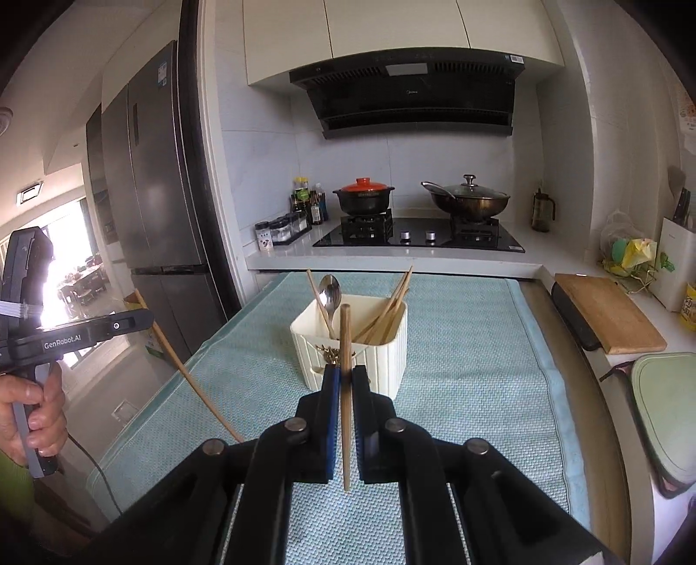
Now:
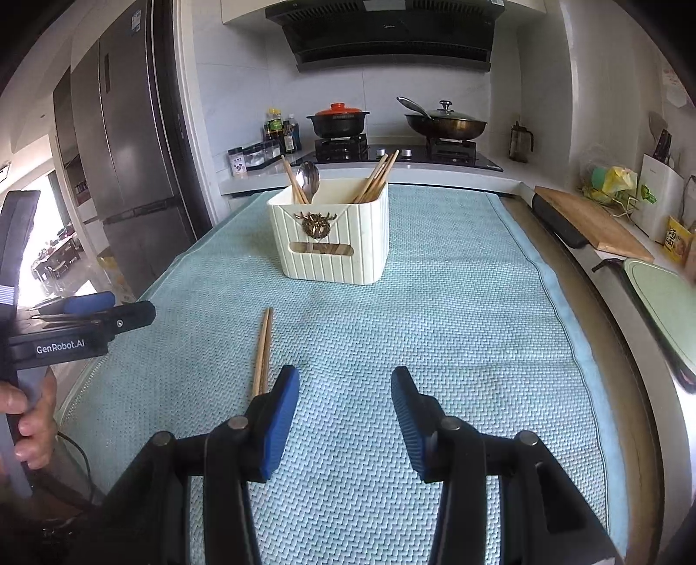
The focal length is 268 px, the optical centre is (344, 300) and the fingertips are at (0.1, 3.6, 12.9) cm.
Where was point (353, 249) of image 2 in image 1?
[369, 379]
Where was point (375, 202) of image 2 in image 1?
[392, 342]
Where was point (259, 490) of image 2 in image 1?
out of view
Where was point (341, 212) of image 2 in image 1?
[359, 351]
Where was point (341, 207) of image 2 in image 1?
[359, 347]
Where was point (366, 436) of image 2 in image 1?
[366, 545]
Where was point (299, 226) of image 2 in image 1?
[321, 355]
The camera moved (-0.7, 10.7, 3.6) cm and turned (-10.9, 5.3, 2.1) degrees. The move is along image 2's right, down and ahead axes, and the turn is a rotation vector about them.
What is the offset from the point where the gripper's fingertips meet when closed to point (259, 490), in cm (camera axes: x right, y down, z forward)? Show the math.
Same point in image 1: out of view, so can't triangulate
Estimated depth: about 17.9 cm
Right of the camera: about -7.3 cm
Down from the camera: about 16.3 cm
Offset = (right, down, depth) - fingertips = (-7.3, 16.3, 17.9) - (0.1, 3.6, 12.9) = (-7.4, 12.7, 5.0) cm
If I closed now, would that point be between the fingertips? no
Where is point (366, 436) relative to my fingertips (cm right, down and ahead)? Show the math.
Same point in image 1: (366, 545)
Lens distortion: too large to triangulate
Estimated depth: about 21.8 cm
Right of the camera: about 2.0 cm
Down from the camera: about 12.2 cm
Offset = (right, down, depth) - fingertips = (2.0, 12.2, 21.8) - (0.1, 3.6, 12.9) = (1.9, 8.6, 8.9) cm
If I closed now, would that point be between the fingertips? no
